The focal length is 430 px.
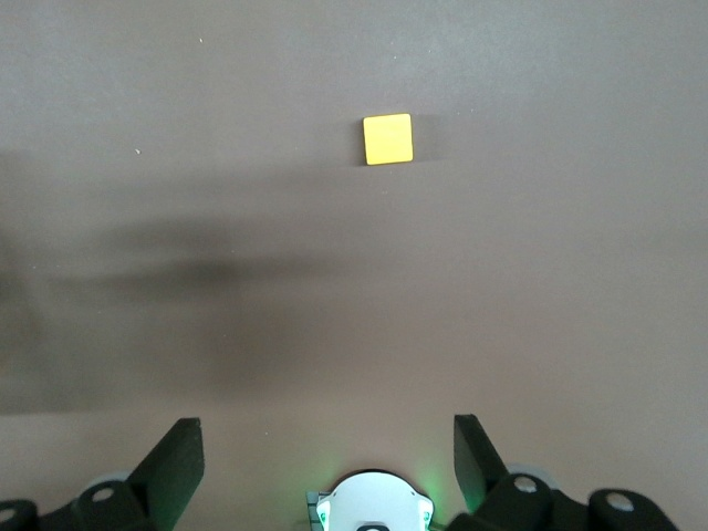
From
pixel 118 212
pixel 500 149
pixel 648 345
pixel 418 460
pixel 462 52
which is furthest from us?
pixel 418 460

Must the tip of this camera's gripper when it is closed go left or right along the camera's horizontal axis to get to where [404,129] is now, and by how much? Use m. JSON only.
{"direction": "right", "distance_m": 0.063}

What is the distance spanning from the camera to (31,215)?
550 millimetres

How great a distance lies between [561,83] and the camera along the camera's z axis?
1.562 feet

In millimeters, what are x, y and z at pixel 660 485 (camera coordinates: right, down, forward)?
(482, 346, 673)

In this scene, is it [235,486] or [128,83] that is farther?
[235,486]

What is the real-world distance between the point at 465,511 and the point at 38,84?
853 millimetres

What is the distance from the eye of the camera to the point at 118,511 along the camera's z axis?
97mm

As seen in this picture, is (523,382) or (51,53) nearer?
(51,53)

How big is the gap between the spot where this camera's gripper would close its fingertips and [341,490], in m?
0.586

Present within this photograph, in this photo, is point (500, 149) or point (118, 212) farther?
point (118, 212)

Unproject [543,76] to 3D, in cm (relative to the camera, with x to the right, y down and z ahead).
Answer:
(20.9, -21.3, 47.5)

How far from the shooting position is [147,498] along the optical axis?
0.113m

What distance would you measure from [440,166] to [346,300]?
211 mm

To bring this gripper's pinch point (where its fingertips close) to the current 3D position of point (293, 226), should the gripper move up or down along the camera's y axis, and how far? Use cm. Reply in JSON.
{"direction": "up", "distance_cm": 11.2}

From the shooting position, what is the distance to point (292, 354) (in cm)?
61.0

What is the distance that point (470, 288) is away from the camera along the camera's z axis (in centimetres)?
56.6

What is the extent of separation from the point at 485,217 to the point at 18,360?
0.698m

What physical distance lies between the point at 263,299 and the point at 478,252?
0.290 metres

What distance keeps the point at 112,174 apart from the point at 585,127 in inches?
22.50

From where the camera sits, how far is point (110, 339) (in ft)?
2.005

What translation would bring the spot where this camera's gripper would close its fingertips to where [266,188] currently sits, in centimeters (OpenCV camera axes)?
(-10.1, -15.7, 36.4)

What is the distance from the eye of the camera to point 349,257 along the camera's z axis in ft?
1.825

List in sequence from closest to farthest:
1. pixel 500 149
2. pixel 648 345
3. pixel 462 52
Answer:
pixel 462 52 → pixel 500 149 → pixel 648 345

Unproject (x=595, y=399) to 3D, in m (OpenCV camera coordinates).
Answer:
(0.350, 0.194, 0.621)

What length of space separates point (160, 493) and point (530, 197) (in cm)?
50.6

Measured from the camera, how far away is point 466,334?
0.590 m
